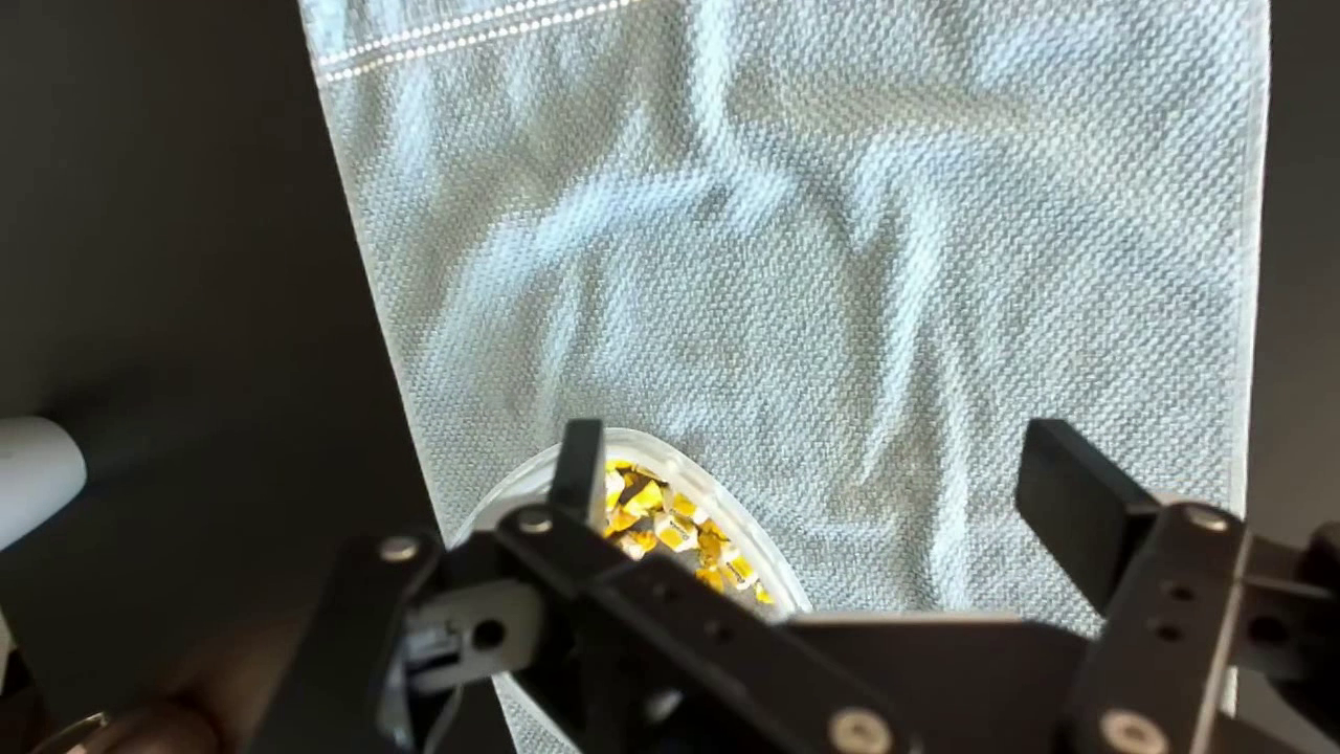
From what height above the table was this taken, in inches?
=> 14.3
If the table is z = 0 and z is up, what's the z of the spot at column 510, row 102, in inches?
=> 0.0
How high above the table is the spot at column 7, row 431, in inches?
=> 1.2
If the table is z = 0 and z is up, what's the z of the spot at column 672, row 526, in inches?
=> 0.6
